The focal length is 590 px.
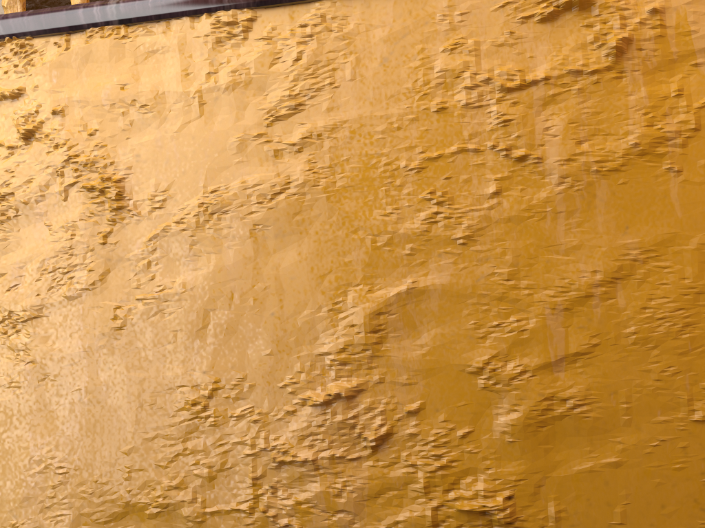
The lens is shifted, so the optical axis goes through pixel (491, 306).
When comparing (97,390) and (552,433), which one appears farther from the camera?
(97,390)

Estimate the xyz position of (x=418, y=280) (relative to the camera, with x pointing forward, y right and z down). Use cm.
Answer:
(98, -13, -4)

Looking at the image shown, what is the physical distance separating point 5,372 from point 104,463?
0.25m

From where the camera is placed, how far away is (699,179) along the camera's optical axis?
0.95m

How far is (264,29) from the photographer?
1.02 metres

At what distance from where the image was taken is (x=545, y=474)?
956 millimetres

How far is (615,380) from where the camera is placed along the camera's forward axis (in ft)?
3.12

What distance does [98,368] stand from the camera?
1.03 metres

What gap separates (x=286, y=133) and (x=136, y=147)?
10.8 inches

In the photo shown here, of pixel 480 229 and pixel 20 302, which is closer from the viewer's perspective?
pixel 480 229

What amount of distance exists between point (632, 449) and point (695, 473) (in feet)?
0.35

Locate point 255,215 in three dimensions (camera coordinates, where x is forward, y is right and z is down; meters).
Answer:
(1.01, -0.41, -0.16)

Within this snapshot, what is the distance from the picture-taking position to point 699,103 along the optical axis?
0.95 m

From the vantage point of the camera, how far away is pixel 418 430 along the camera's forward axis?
3.19 ft

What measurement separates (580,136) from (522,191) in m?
0.13

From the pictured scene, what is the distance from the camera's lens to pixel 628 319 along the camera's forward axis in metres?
0.95

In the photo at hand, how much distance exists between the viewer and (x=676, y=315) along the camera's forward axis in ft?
3.08

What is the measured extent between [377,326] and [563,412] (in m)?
0.34

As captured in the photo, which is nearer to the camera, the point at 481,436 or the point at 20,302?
the point at 481,436

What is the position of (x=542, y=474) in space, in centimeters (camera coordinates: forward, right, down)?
(96, 8, 28)

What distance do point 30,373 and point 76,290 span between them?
0.17 metres
